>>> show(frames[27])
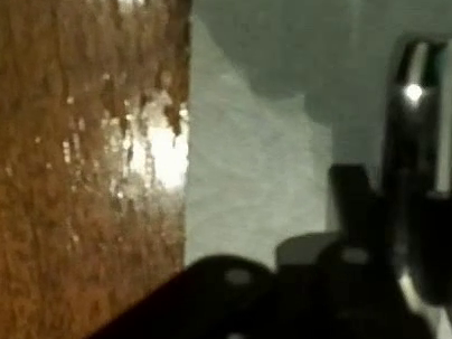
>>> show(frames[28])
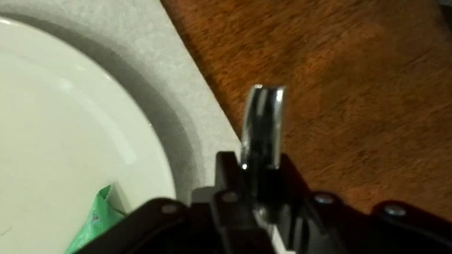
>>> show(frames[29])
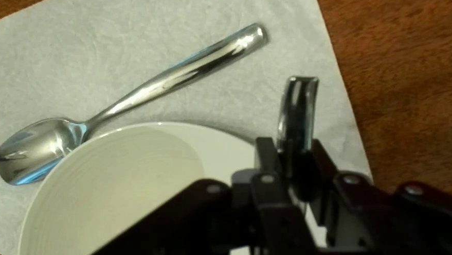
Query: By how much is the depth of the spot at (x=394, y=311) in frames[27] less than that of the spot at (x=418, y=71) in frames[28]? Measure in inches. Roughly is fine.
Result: 6
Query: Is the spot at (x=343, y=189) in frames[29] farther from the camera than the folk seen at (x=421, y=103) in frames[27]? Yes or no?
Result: no
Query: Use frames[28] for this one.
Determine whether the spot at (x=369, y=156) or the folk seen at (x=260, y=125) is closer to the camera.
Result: folk seen at (x=260, y=125)
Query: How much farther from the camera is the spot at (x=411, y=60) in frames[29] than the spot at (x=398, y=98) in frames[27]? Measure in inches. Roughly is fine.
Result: 3
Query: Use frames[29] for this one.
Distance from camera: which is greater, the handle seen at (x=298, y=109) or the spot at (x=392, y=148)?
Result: spot at (x=392, y=148)
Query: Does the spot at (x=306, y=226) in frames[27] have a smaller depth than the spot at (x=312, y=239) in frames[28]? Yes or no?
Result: no
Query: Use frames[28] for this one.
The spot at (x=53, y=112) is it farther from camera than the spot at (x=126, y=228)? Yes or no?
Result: yes
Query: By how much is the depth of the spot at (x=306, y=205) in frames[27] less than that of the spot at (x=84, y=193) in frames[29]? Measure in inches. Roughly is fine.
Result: 3
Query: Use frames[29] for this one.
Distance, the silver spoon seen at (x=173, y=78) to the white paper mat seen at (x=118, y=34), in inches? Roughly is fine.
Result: 2
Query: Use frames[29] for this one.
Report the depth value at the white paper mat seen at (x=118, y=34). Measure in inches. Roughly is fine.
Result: 10
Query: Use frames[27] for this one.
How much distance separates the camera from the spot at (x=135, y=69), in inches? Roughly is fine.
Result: 7
